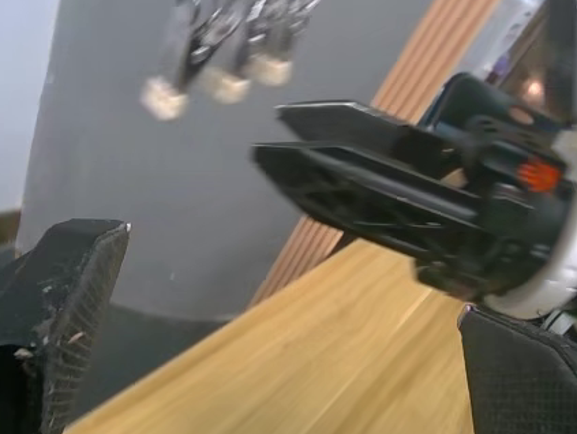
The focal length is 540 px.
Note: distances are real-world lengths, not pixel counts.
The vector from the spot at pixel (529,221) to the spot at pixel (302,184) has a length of 68 millimetres.
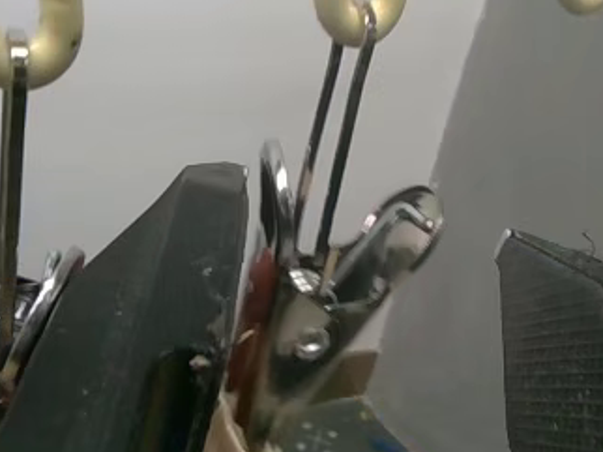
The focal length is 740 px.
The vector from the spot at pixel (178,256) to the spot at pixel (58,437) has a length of 22 millimetres.
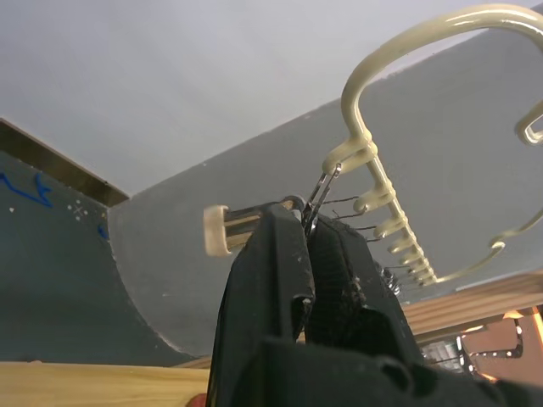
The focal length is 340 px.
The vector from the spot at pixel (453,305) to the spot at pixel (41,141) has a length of 960 millimetres.
